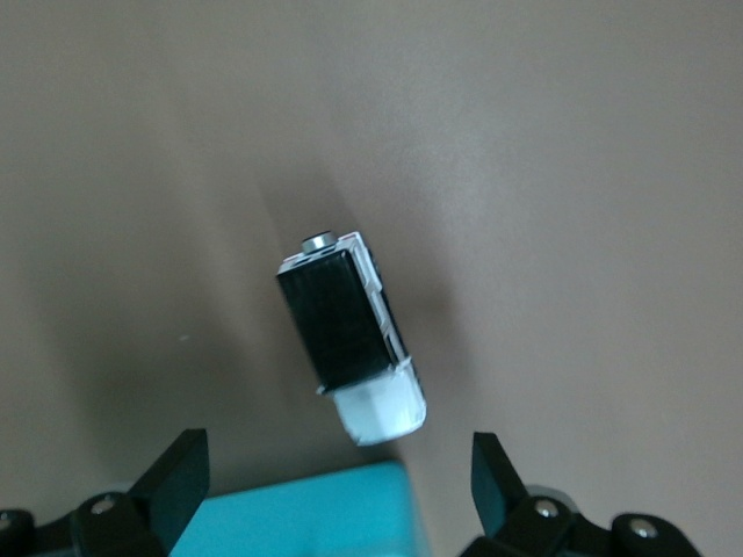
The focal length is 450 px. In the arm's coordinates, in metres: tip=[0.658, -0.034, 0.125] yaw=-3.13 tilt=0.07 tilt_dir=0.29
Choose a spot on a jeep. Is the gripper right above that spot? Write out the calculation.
Jeep: pixel (350, 337)
Where the gripper would land: (361, 377)
Offset right in the image ≈ -0.005 m
Offset up in the image ≈ 0.022 m
Image right, in the arm's axes = (cos(yaw), sin(yaw)) = (cos(-3.13), sin(-3.13)) = (-1.000, -0.012)
Image up, in the arm's axes = (-sin(yaw), cos(yaw)) = (0.012, -1.000)
Move = offset right × image right + offset up × image up = -0.005 × (-1.000, -0.012) + 0.022 × (0.012, -1.000) = (0.005, -0.022) m
New position = tip + move = (0.658, -0.034) + (0.005, -0.022) = (0.663, -0.056) m
Distance to move = √(0.005² + (-0.022)²) = 0.023 m
Lined up (within 0.02 m)? 0.023 ≥ 0.02, so no
